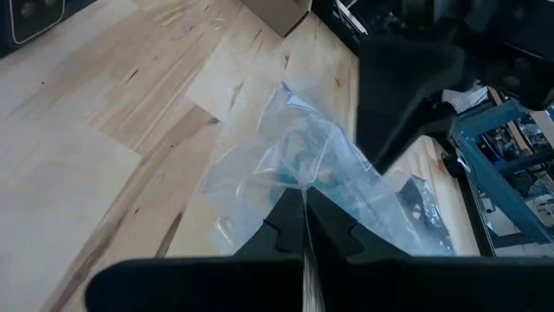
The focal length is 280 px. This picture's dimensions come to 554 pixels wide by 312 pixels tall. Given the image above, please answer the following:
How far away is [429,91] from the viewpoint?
16.4 centimetres

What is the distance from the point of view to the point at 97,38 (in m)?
0.21

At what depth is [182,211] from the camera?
200 mm

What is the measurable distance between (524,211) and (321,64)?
1813mm

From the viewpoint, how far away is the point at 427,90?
0.16 metres

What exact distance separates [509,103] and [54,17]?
1.51 m

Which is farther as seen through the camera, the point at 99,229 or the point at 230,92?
the point at 230,92

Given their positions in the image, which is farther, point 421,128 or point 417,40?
point 421,128

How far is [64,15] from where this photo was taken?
197 mm

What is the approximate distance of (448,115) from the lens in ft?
0.68

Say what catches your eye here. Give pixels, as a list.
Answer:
- clear bag (303,186)

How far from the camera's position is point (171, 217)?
0.635 feet

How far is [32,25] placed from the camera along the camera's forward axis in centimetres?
16.8

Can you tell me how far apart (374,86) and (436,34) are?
0.137 feet

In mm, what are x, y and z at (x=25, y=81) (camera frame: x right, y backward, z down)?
(-153, -170, -45)

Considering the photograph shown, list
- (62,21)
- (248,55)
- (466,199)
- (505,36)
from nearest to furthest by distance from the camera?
(505,36)
(62,21)
(248,55)
(466,199)

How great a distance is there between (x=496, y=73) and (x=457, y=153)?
55.3 cm

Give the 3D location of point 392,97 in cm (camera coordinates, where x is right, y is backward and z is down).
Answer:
(7.0, -17.0, -3.5)
